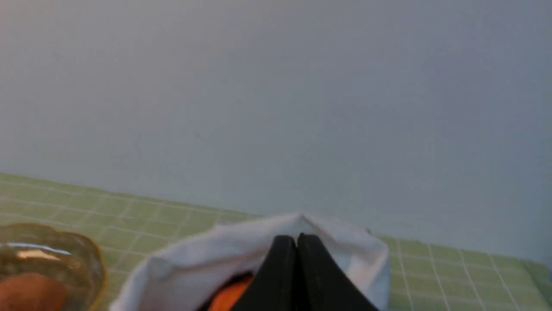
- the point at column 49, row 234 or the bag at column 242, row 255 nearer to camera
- The bag at column 242, row 255
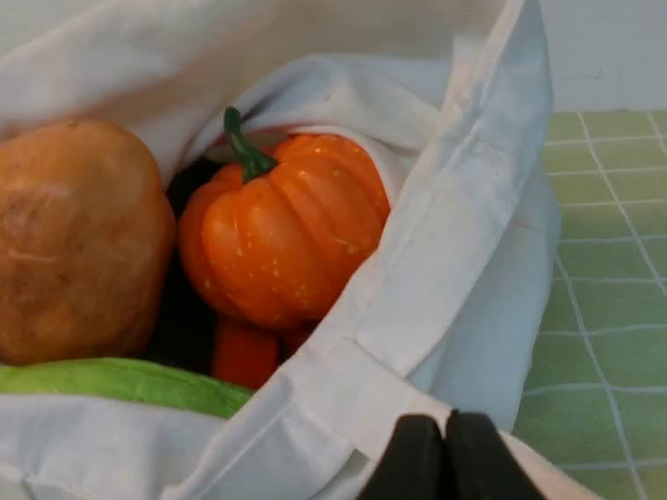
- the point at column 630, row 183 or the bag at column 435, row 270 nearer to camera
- The bag at column 435, row 270
